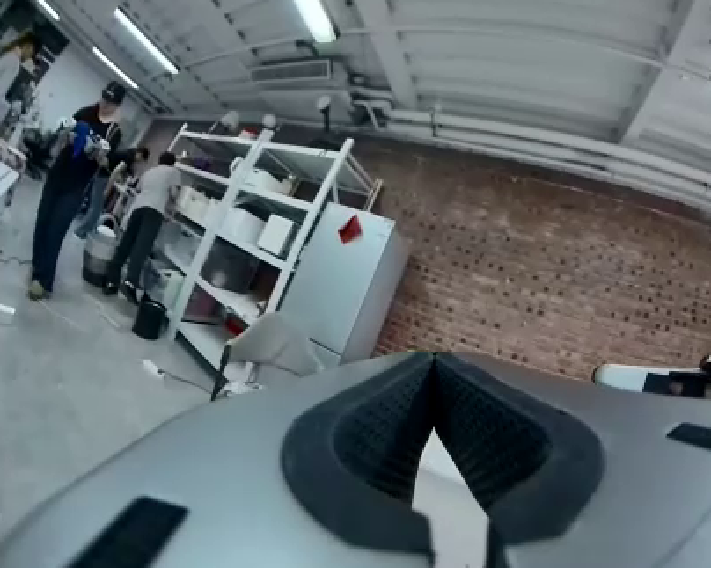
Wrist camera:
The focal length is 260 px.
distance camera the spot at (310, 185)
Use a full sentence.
Relative to the camera, the spot at (310, 185) sits at a depth of 278.7 cm.
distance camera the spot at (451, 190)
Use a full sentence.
Relative to the camera, the spot at (451, 190) sits at a depth of 214.0 cm.
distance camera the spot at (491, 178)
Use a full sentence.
Relative to the camera, the spot at (491, 178) sits at a depth of 199.0 cm.
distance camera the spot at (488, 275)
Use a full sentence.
Relative to the camera, the spot at (488, 275) sits at a depth of 190.7 cm.
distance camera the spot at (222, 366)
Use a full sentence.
Relative to the camera, the spot at (222, 366) sits at a depth of 117.9 cm.
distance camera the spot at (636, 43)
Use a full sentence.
Relative to the camera, the spot at (636, 43) sits at a depth of 57.9 cm.
